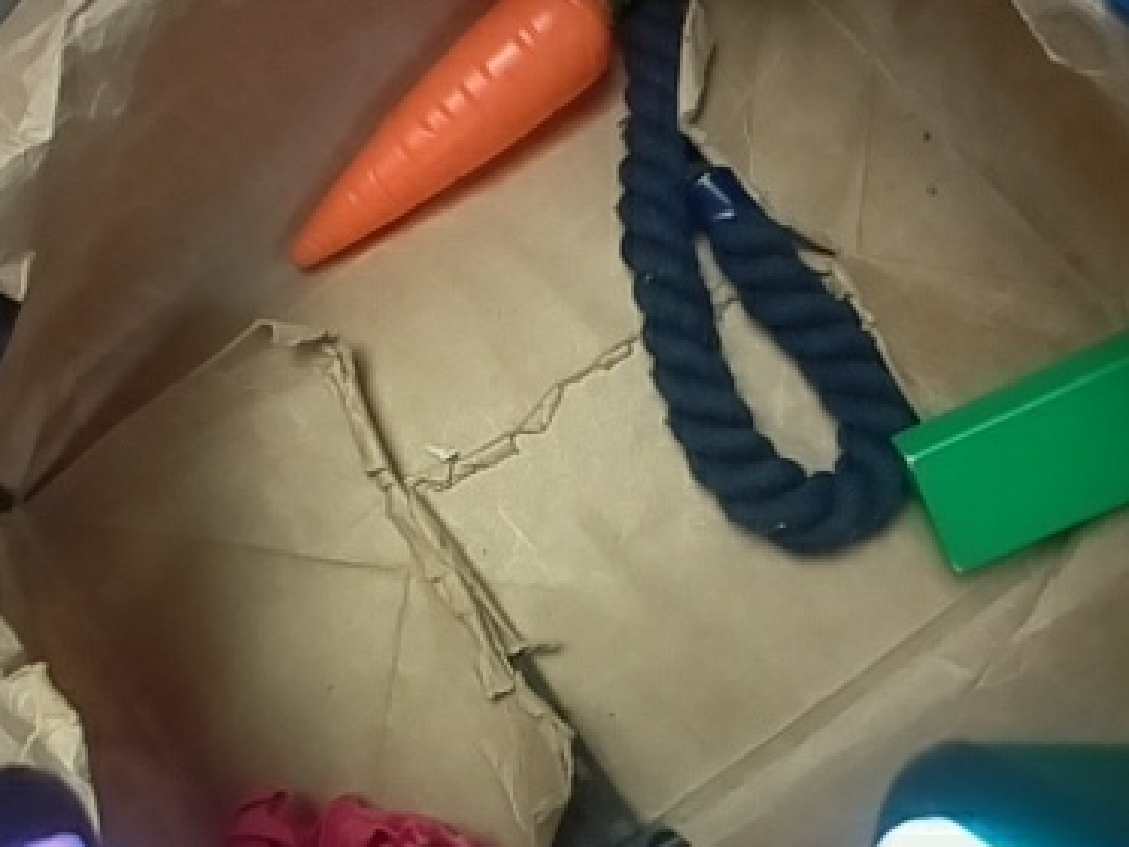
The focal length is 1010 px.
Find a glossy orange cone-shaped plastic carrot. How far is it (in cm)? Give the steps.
Position in the image: (459, 113)
Opposite edges: (465, 34), (548, 126)
Size in pixels = √((548 - 465)² + (126 - 34)²) = 124 px
Physical size ≈ 3.0 cm
Depth = focal length · physical size / size in pixels = 1010 · 3.0 / 124 = 24.4 cm
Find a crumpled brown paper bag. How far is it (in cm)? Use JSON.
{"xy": [92, 292], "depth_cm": 24.2}
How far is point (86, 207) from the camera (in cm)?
22.0
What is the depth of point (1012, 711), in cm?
20.9
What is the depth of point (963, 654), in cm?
22.0
